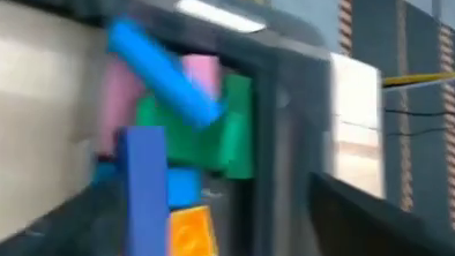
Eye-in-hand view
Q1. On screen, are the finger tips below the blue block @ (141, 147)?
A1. Yes.

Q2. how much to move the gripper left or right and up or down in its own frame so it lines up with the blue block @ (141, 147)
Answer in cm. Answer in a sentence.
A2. The alignment correction needed for the blue block @ (141, 147) in the end effector's frame is 3.5 cm left and 2.0 cm down.

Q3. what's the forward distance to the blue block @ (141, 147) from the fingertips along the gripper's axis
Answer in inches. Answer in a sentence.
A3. The remaining forward travel before the fingers are even with the blue block @ (141, 147) is 3.1 in.

